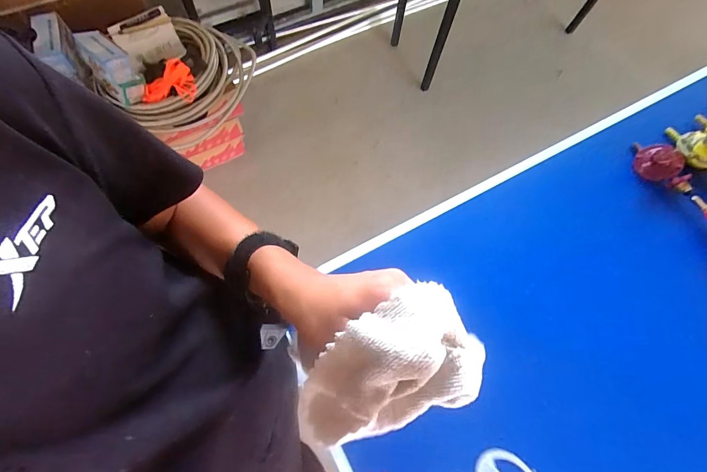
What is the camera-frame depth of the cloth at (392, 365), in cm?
25.6
